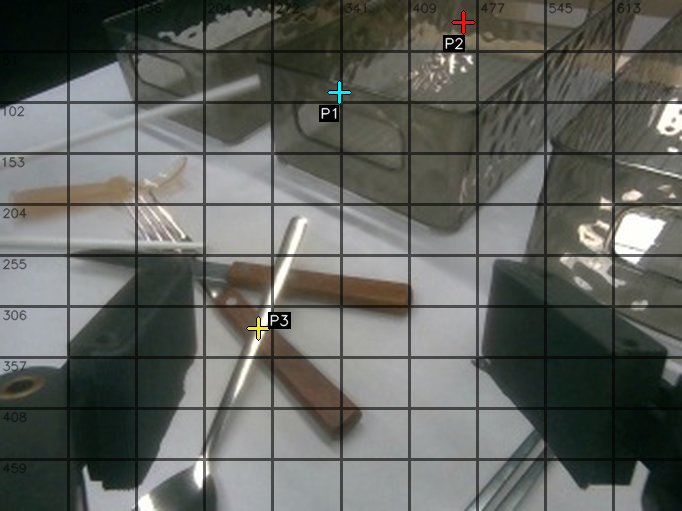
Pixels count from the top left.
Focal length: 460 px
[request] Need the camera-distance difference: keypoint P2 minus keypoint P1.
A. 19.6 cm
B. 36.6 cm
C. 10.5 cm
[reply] A
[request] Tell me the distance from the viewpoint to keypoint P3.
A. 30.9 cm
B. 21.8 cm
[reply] B
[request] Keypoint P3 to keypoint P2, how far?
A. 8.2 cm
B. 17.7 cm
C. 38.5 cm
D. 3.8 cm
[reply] C
